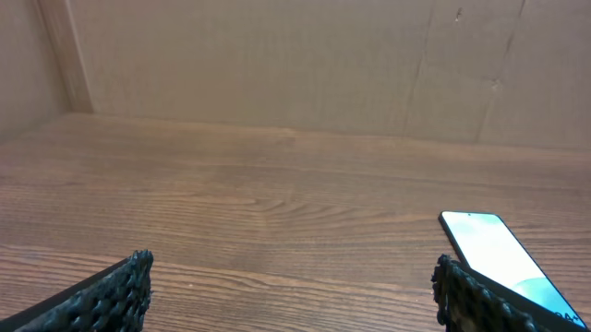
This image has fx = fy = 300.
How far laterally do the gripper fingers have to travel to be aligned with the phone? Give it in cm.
22 centimetres to the right
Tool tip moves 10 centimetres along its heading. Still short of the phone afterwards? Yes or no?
Yes
